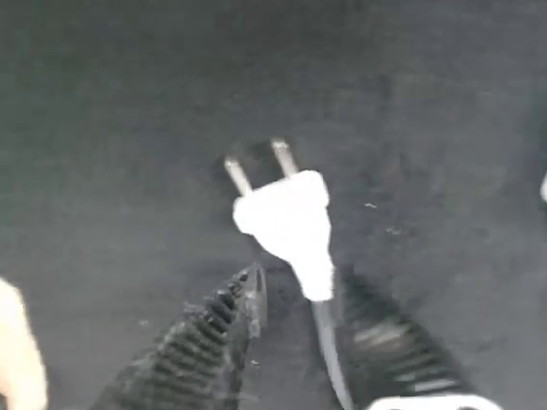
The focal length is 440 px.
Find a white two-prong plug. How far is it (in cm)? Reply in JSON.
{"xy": [285, 215], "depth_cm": 12.5}
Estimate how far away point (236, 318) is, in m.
0.10
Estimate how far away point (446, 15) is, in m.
0.11
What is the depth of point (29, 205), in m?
0.12
